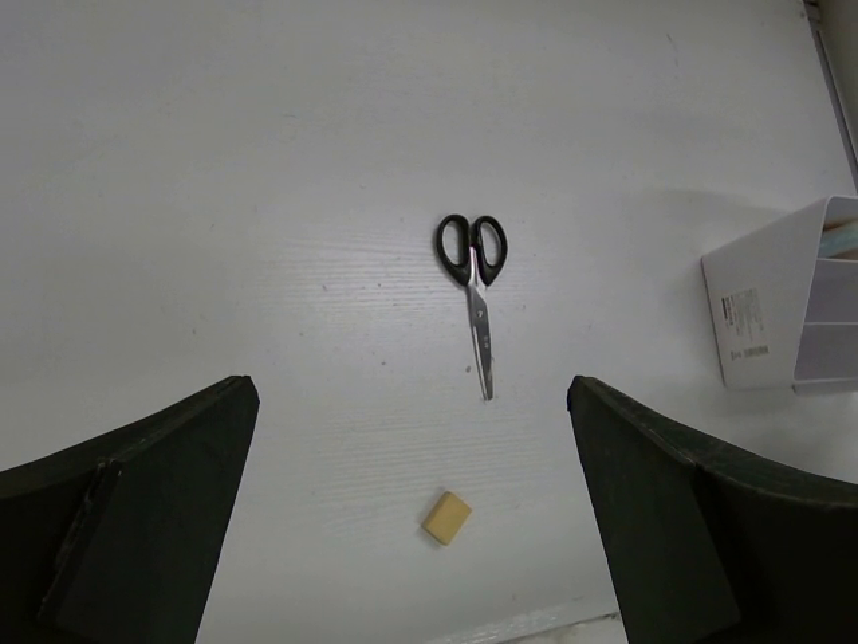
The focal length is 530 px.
Tell me how wide the small yellow eraser @ 449,515 is. Answer in meters.
Answer: 0.025 m.
Measure the small yellow eraser @ 449,515 for me, longest side.
a) 0.366 m b) 0.167 m c) 0.076 m d) 0.035 m
Answer: d)
Distance, the scissors @ 476,317 to the small yellow eraser @ 449,515?
a) 0.158 m b) 0.081 m
Answer: a)
Give the depth of the scissors @ 476,317 relative to the camera.
a) 0.111 m b) 0.221 m c) 0.869 m d) 0.438 m
Answer: d)
What's the camera's distance to the small yellow eraser @ 449,515?
a) 0.387 m b) 0.184 m c) 0.267 m d) 0.127 m
Answer: a)
